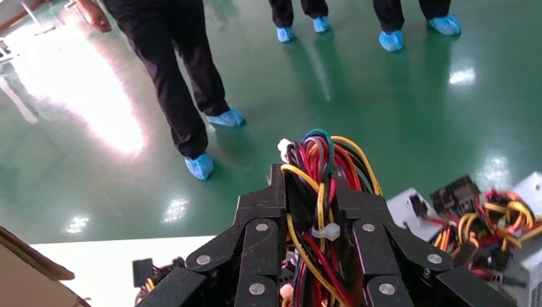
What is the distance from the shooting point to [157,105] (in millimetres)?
2756

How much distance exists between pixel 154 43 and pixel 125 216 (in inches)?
32.87

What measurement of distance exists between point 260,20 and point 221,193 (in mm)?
2002

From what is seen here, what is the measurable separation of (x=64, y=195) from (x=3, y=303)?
212.1cm

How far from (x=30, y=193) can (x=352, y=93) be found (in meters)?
2.04

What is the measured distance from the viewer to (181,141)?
1.90 meters

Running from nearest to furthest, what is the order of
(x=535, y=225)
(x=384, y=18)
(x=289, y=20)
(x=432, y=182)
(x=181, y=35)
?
(x=535, y=225)
(x=432, y=182)
(x=181, y=35)
(x=384, y=18)
(x=289, y=20)

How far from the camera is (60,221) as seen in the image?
206.2 cm

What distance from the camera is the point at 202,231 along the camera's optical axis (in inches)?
64.26

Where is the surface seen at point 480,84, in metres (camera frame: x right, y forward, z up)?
(0.946, 1.741, 0.309)

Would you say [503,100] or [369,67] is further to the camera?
[369,67]

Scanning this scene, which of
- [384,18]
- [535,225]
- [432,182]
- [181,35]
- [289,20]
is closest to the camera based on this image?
[535,225]

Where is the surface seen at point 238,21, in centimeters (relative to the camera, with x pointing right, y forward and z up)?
(-27.6, 343.8, 113.9)

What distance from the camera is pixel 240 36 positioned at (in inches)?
124.29

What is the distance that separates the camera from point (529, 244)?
29.0 centimetres

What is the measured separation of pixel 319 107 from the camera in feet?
6.68

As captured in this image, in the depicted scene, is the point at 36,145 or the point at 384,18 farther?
the point at 36,145

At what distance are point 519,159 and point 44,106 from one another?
373.6cm

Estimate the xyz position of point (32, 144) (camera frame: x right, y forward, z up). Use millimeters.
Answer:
(-1833, 3021, 66)

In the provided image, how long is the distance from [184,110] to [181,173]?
36.0 cm

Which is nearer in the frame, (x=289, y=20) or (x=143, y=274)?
(x=143, y=274)

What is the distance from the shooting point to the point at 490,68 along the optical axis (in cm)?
179.7

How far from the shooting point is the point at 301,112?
2.06 meters
